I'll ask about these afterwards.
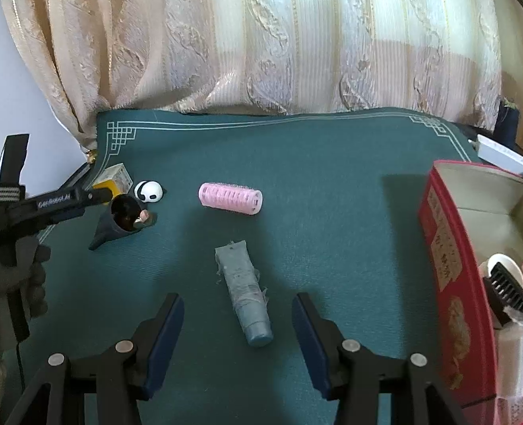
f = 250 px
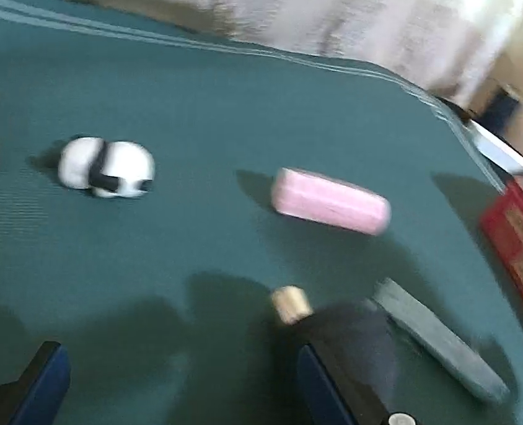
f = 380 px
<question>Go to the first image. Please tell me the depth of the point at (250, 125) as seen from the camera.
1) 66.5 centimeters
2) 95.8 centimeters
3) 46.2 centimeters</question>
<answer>3)</answer>
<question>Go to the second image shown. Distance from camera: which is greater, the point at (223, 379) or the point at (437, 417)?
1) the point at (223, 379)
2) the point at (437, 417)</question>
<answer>2)</answer>
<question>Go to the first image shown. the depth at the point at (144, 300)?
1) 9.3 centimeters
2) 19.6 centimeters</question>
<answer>2)</answer>
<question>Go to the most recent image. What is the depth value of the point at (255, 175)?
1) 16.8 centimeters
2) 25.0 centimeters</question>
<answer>2)</answer>
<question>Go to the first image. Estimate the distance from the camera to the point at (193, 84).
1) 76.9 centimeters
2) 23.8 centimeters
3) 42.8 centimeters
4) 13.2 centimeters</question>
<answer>3)</answer>
